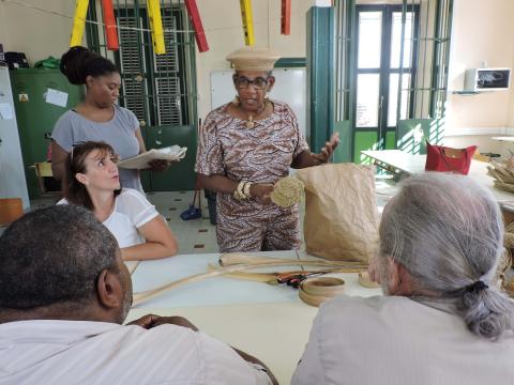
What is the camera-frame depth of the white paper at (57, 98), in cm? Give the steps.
Edge pixels: (44, 94), (67, 100)
Physical size parallel to the image plane ≈ 34.3 cm
Size in pixels = √((67 − 44)² + (100 − 94)²) = 24 px
Focal length ≈ 420 px
Depth = focal length × physical size / size in pixels = 420 × 34.3 / 24 = 600.2 cm
